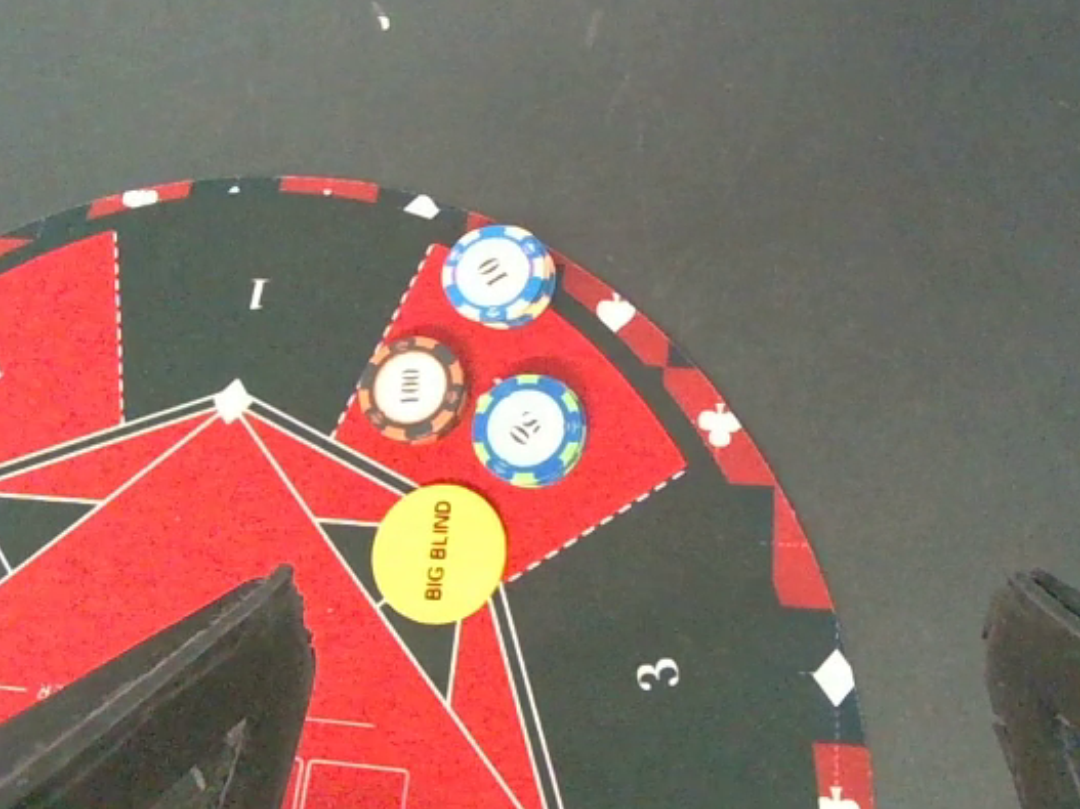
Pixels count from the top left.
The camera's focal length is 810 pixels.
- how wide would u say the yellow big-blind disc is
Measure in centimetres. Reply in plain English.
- Best guess: 4.8 centimetres.
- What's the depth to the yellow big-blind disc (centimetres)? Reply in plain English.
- Close to 28.7 centimetres.
